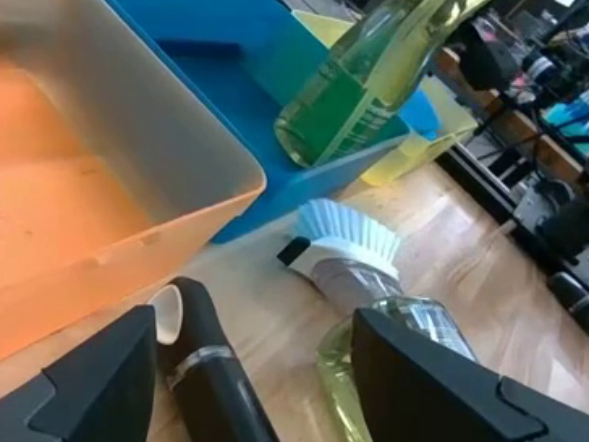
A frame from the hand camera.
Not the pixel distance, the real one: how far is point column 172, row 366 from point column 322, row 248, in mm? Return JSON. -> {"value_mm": 138}
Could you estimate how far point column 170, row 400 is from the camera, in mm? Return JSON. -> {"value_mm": 217}
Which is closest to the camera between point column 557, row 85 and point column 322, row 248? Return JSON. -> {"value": "point column 322, row 248"}
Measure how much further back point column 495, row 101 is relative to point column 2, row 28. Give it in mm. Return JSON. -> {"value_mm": 1326}
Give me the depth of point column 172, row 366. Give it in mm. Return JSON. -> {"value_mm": 215}
